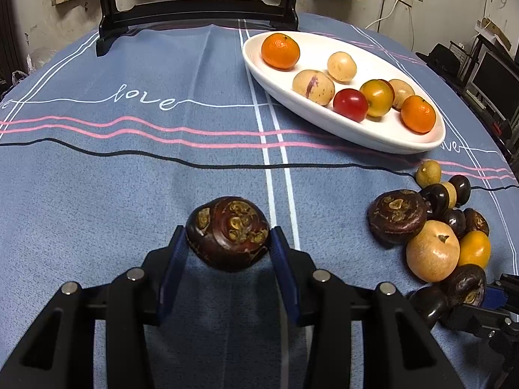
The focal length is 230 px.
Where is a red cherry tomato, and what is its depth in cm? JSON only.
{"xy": [351, 103], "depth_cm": 17.1}
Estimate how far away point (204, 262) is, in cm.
11.4
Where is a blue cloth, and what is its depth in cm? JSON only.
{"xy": [201, 107], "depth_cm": 19.9}
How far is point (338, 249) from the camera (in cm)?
12.2
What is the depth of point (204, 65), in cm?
25.6
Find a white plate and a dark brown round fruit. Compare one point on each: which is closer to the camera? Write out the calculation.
White plate: at (373, 135), depth ~ 13.7 cm
Dark brown round fruit: at (228, 230), depth ~ 10.7 cm
Comparison: 10.7 < 13.7
Answer: dark brown round fruit
